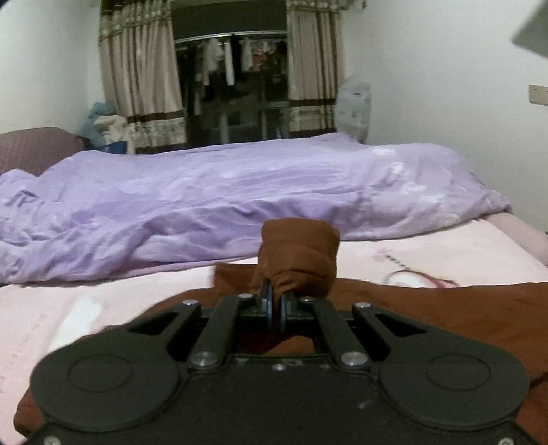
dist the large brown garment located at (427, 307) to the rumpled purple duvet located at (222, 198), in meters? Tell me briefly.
Looks like 0.49 meters.

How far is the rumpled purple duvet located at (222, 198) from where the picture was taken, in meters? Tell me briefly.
Estimated at 0.60 meters.

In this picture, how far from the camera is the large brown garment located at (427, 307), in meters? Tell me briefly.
That's 0.30 meters.

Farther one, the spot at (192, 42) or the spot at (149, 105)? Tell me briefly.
The spot at (192, 42) is further.

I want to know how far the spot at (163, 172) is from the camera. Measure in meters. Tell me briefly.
Around 0.83 meters.

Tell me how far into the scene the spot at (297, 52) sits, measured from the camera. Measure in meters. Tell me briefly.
It's about 2.11 meters away.

